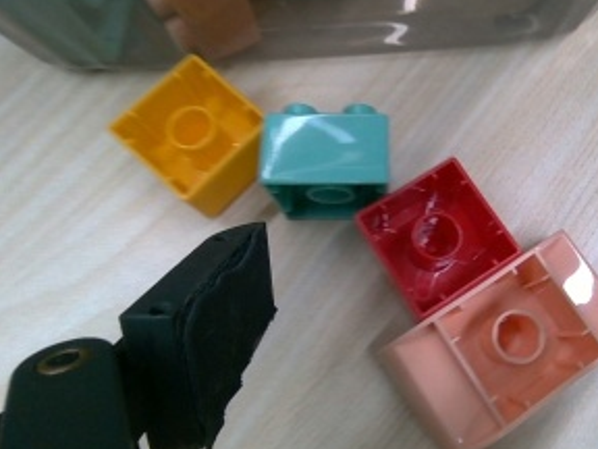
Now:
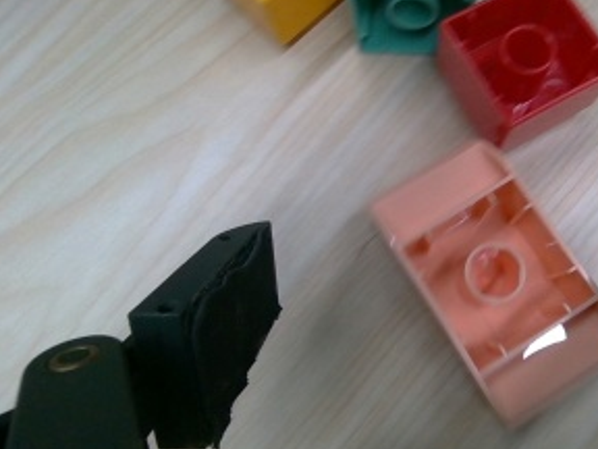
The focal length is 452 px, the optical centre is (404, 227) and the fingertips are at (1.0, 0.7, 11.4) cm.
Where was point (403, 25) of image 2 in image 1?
[323, 202]
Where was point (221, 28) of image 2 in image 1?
[151, 197]
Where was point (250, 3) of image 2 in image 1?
[172, 191]
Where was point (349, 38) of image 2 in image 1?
[276, 204]
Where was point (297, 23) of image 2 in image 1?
[223, 200]
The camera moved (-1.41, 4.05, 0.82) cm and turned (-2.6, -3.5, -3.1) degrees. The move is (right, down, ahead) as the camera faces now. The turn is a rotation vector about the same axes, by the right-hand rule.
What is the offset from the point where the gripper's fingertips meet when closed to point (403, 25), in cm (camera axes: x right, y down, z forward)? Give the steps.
Match in image 1: (323, 202)
Lens distortion: small
With the camera's turn undone = (323, 202) rotated by (2.6, 3.5, 3.1) degrees = (353, 178)
Disparity in y = 178 − 25 = 153 px
Pixels from centre = 178 − 227 = -49 px
Depth = (focal length × move down − pixels from centre × move ahead) ÷ disparity = (452 × 4.05 − (-49) × 0.82) ÷ 153 = (1830.6 − (-40.18)) ÷ 153 = 1870.78 ÷ 153 = 12.2 cm
Right of the camera = (x − centre x) × depth ÷ focal length = (403 − 404) × 12.2 ÷ 452 = 0.0 cm
Down from the camera = (y − centre y) × depth ÷ focal length = (25 − 227) × 12.2 ÷ 452 = -5.5 cm
From the fingertips = (right, down, depth) − fingertips = (0.0, -5.5, 12.2) − (1.0, 0.7, 11.4) = (-1.0, -6.2, 0.8) cm
If I closed now, would that point be between the fingertips? no
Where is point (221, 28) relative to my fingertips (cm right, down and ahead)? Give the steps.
Match in image 1: (151, 197)
Lens distortion: small
With the camera's turn undone = (151, 197) rotated by (2.6, 3.5, 3.1) degrees = (187, 165)
Disparity in y = 165 − 28 = 137 px
Pixels from centre = 165 − 227 = -62 px
Depth = (focal length × move down − pixels from centre × move ahead) ÷ disparity = (452 × 4.05 − (-62) × 0.82) ÷ 137 = (1830.6 − (-50.84)) ÷ 137 = 1881.44 ÷ 137 = 13.7 cm
Right of the camera = (x − centre x) × depth ÷ focal length = (221 − 404) × 13.7 ÷ 452 = -5.5 cm
Down from the camera = (y − centre y) × depth ÷ focal length = (28 − 227) × 13.7 ÷ 452 = -6.0 cm
From the fingertips = (right, down, depth) − fingertips = (-5.5, -6.0, 13.7) − (1.0, 0.7, 11.4) = (-6.5, -6.7, 2.3) cm
If I closed now, would that point be between the fingertips? no
